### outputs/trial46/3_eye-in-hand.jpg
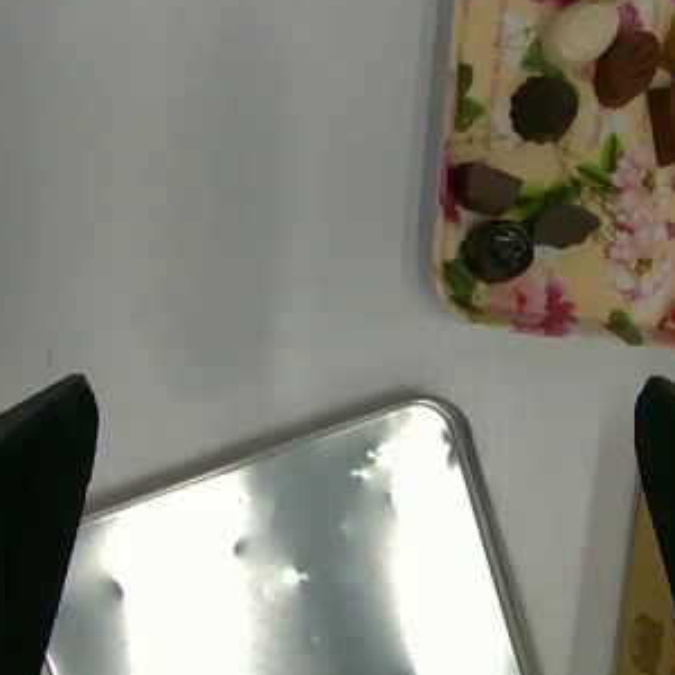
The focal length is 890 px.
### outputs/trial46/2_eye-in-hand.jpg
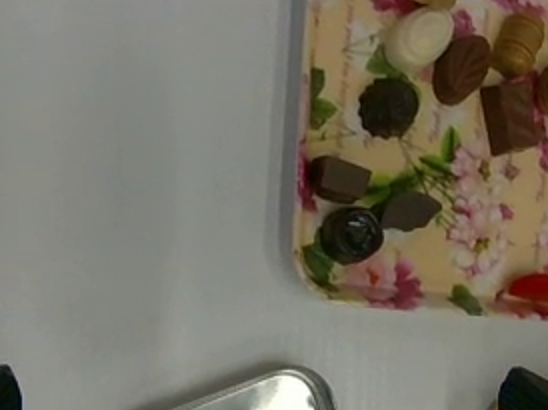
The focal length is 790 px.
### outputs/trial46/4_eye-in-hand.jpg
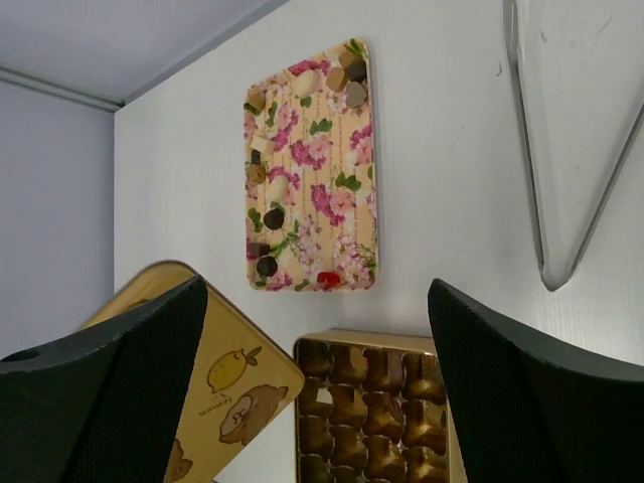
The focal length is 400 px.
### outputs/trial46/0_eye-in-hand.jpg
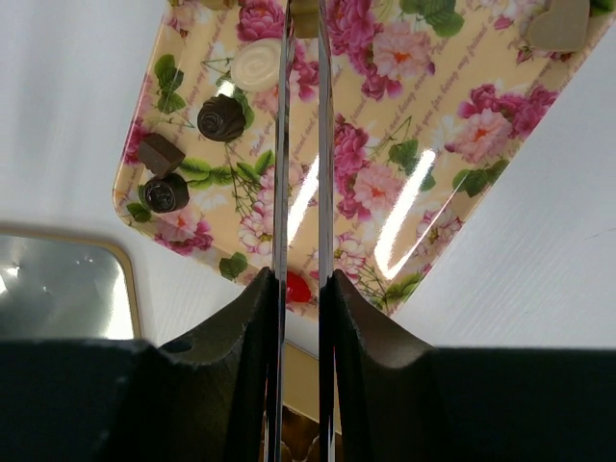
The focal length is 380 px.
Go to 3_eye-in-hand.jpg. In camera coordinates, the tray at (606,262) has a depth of 16 inches.
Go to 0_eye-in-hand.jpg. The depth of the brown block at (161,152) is 9 inches.
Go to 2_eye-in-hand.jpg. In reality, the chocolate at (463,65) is 1 inch wide.
